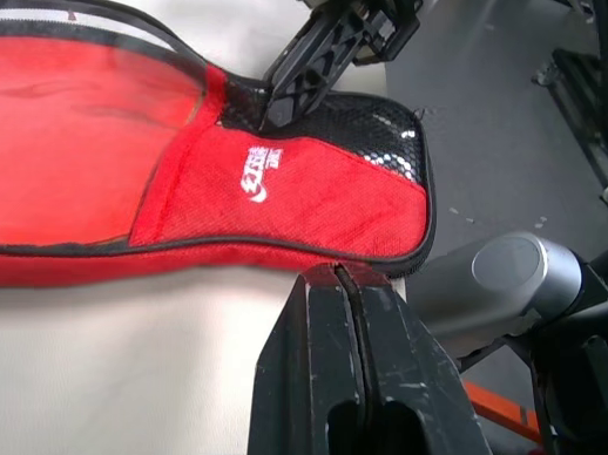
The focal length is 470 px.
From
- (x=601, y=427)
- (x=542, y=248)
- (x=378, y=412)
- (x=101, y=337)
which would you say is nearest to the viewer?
(x=378, y=412)

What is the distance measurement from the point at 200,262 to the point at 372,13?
15.7 cm

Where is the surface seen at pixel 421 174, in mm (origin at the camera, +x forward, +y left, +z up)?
(247, -62, 28)

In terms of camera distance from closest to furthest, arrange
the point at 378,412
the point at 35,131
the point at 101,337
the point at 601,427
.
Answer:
the point at 378,412 → the point at 101,337 → the point at 35,131 → the point at 601,427

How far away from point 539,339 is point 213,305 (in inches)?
11.73

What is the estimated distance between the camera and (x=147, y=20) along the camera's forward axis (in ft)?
0.796

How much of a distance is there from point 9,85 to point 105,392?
15.8cm

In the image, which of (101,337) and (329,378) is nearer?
(329,378)

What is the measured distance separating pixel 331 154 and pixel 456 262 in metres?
0.229

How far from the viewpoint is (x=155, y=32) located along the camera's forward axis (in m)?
0.245

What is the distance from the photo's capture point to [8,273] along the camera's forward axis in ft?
0.525

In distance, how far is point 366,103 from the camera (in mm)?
279

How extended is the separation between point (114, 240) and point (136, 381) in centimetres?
5.5

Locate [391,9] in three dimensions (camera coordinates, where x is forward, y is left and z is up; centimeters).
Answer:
(24.2, -4.5, 11.2)

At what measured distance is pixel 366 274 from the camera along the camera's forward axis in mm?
84

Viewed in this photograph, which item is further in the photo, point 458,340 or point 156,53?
point 458,340

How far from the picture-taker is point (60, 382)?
0.149m

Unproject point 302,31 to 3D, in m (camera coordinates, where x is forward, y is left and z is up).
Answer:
(0.246, 0.001, 0.103)

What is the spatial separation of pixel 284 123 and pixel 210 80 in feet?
0.149

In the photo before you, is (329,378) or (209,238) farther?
(209,238)

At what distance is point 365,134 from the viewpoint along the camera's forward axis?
0.264 m

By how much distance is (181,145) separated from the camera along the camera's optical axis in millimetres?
220

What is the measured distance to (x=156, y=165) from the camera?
0.683 feet
